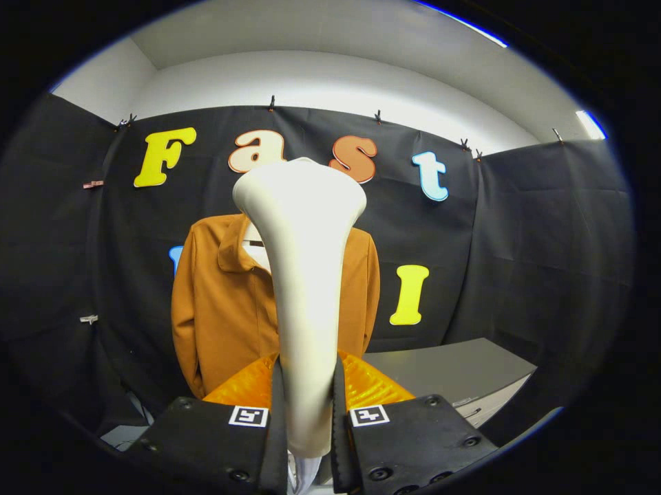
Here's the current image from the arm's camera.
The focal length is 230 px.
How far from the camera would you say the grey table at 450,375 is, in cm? 43.3 cm
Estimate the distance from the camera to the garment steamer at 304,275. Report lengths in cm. 10.5 cm
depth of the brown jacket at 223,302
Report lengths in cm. 40.6 cm
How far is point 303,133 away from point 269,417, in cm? 111.0 cm
